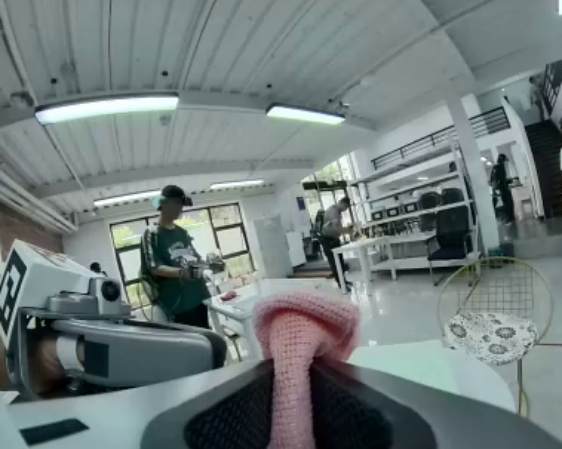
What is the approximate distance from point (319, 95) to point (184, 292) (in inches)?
116.22

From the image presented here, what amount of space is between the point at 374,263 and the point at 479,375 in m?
3.92

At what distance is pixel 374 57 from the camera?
7.231ft

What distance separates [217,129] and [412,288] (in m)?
3.58

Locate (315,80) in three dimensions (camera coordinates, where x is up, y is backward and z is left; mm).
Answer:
(1805, -2566, -403)

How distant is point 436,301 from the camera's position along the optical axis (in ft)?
6.85

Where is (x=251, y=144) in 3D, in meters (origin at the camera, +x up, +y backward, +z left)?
(1.425, -3.906, 0.529)

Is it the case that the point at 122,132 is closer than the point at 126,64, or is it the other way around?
the point at 126,64

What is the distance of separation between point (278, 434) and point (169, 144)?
373.9 cm

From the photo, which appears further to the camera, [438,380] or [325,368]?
[438,380]

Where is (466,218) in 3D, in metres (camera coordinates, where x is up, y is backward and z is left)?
(0.128, -2.368, -2.370)

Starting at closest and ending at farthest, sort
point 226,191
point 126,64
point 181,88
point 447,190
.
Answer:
point 126,64 < point 181,88 < point 447,190 < point 226,191

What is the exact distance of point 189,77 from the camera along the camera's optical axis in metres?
2.02

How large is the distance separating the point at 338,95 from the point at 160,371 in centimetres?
352.7

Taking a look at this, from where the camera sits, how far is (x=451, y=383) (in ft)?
1.02

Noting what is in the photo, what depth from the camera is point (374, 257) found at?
399.3cm

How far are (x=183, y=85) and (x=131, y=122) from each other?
0.85 m

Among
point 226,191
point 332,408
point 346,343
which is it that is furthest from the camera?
point 226,191

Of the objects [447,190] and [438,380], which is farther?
[447,190]

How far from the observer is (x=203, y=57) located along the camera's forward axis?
1820 mm

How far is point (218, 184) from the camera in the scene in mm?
4609

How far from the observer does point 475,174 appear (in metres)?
2.62

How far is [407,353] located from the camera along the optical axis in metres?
0.45
